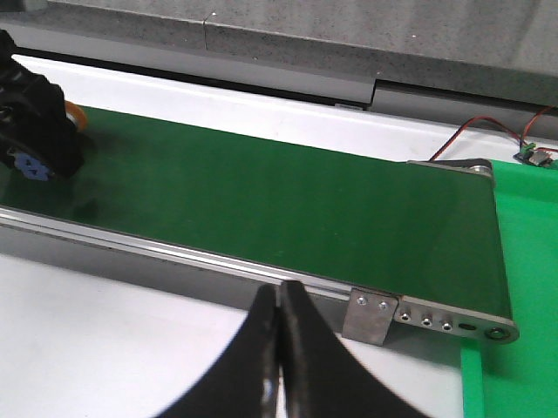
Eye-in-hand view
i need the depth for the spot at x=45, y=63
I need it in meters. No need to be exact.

~0.65 meters

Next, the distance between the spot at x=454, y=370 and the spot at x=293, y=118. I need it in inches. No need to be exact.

~14 inches

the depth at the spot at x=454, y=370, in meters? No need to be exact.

~0.34 meters

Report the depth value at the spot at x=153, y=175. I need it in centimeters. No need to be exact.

~38 centimeters

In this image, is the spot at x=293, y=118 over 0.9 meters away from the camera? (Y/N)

N

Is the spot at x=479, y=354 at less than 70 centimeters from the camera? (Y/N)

Y

